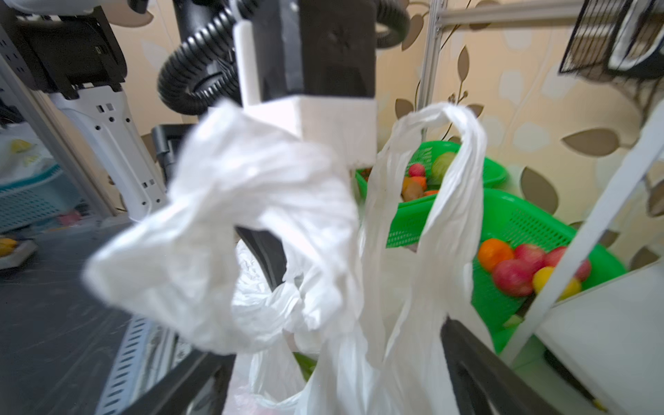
if the hand moves 5 inches straight ahead, does it still fall short of the red-pink fruit at pixel 513,275
=> Yes.
State whether the red-pink fruit at pixel 513,275 appears left or right of the gripper.
=> right
